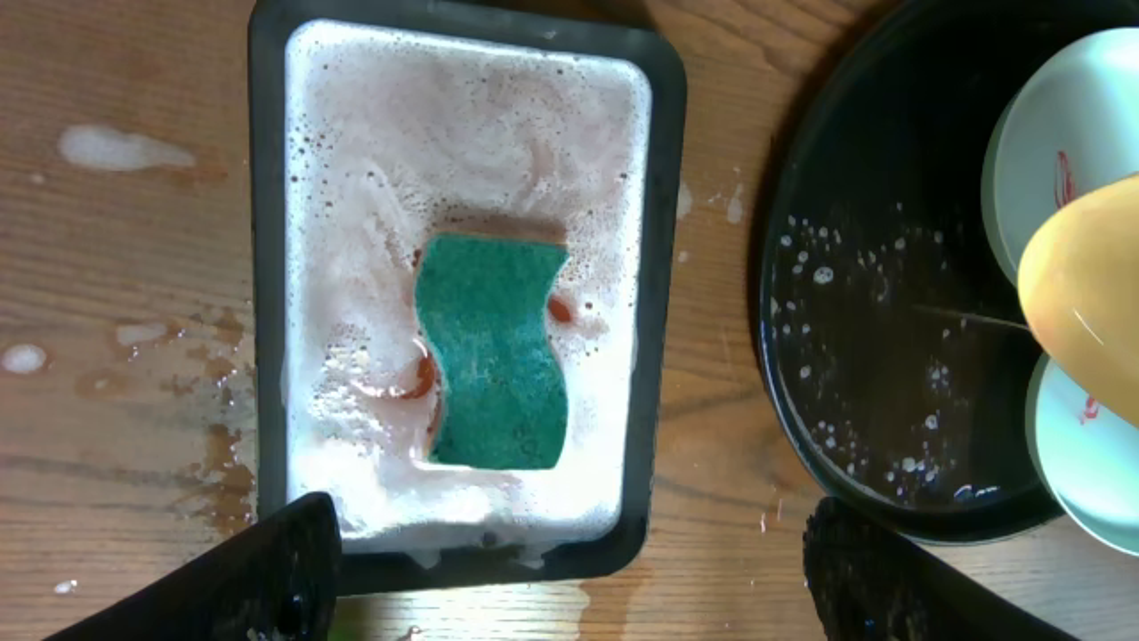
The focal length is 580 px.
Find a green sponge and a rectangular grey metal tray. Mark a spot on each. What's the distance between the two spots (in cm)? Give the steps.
Green sponge: at (495, 358), depth ≈ 27.8 cm
Rectangular grey metal tray: at (269, 267), depth ≈ 25.5 cm
Difference across the image ≈ 10.6 cm
Depth difference = 27.8 - 25.5 = 2.3 cm
Distance = √(difference across the image² + depth difference²) = √(10.6² + 2.3²) = 10.8 cm
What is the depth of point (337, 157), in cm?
26.7
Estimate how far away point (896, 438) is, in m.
0.37
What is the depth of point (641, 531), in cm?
31.8
